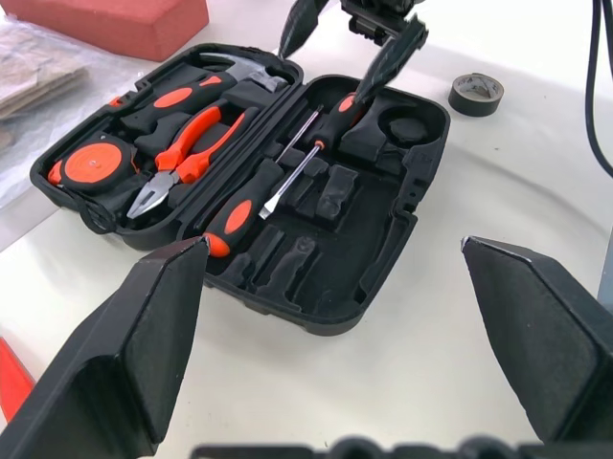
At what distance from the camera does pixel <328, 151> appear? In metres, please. Around 0.322 m.
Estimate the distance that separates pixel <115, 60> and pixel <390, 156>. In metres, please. Around 0.349 m.
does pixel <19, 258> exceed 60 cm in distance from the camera no
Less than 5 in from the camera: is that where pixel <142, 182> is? no
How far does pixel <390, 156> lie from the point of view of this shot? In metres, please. Close to 0.319 m.
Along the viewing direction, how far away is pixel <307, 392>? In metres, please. That's 0.223 m.
